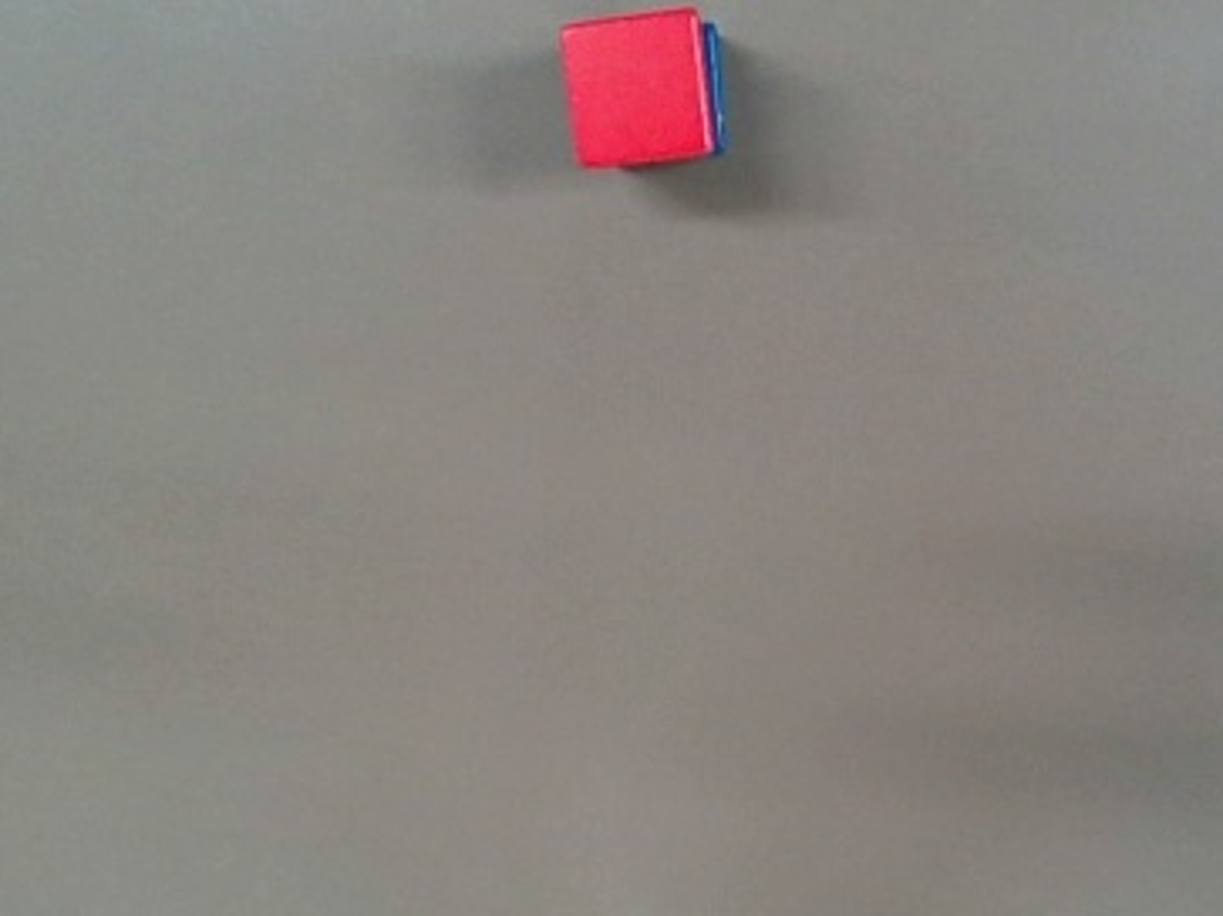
How far should the jaws open to grab the red block in meters? 0.053
how far away is the red block from the camera in this shot
Use meters. 0.468
